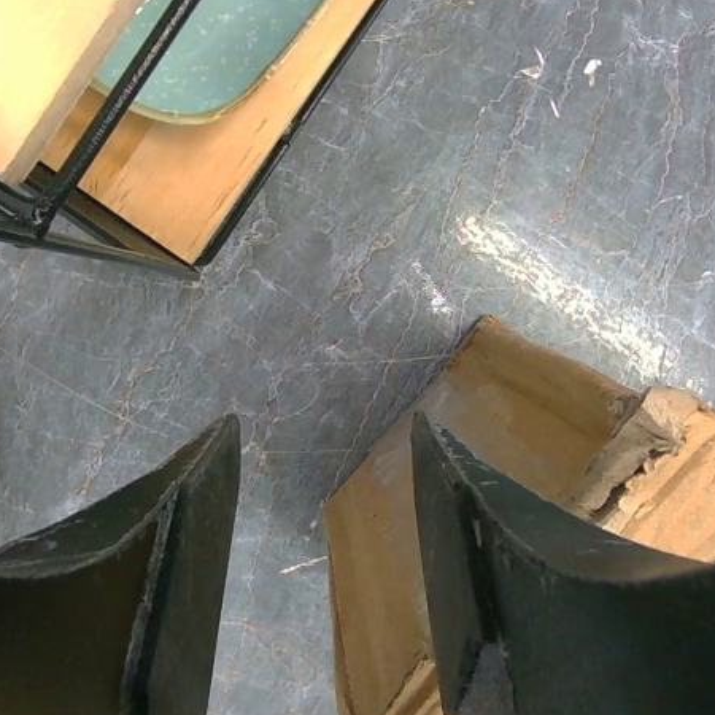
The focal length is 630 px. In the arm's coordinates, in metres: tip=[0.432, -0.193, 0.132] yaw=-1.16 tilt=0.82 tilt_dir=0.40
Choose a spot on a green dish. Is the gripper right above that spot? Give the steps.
Green dish: at (253, 11)
Going straight down, the gripper lands at: (326, 379)
Error right in the picture ≈ -0.025 m
Error up in the picture ≈ 0.137 m
Picture right, in the arm's axes = (cos(yaw), sin(yaw)) = (cos(-1.16), sin(-1.16)) = (0.399, -0.917)
Picture up, in the arm's axes = (-sin(yaw), cos(yaw)) = (0.917, 0.399)
Move = error right * picture right + error up * picture up = -0.025 * (0.399, -0.917) + 0.137 * (0.917, 0.399) = (0.116, 0.078) m
Goal = tip + move = (0.432, -0.193) + (0.116, 0.078) = (0.548, -0.115) m
Distance to move = sqrt(0.116^2 + 0.078^2) = 0.140 m
Lined up (within 0.02 m)? 0.140 >= 0.02, so no
